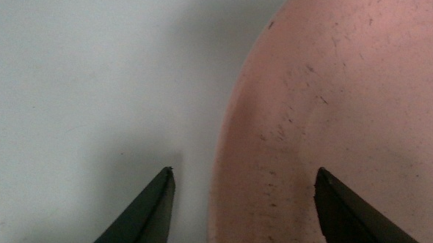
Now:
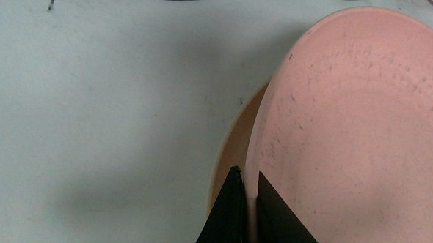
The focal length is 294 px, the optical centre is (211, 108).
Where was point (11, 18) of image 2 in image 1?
out of view
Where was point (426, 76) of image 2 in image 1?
out of view
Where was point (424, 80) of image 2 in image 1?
out of view
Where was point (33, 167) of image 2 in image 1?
out of view
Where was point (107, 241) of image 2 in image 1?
out of view
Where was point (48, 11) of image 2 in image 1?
out of view
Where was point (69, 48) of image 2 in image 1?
out of view
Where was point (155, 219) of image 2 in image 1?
out of view
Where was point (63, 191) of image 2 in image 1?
out of view
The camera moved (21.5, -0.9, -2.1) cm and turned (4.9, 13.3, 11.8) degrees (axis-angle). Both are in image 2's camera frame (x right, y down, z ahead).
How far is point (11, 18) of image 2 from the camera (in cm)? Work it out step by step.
In image 1: out of view, so can't triangulate
Estimated depth ~ 19.1 cm
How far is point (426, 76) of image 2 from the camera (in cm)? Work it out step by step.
In image 1: out of view, so can't triangulate
Estimated depth ~ 17.6 cm
